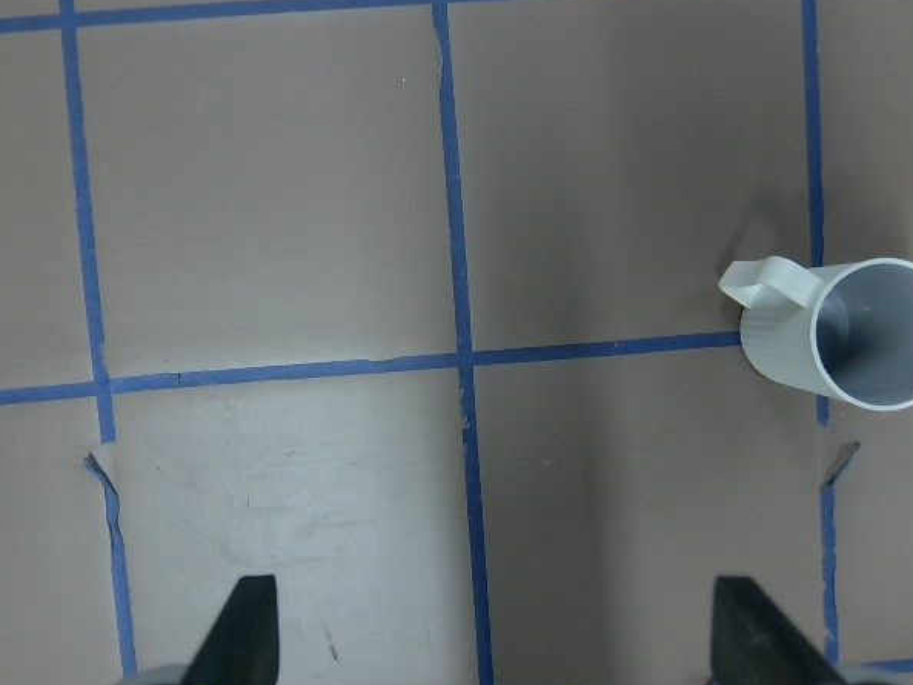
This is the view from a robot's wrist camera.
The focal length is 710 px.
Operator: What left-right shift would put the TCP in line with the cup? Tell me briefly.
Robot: Estimate: 26 centimetres right.
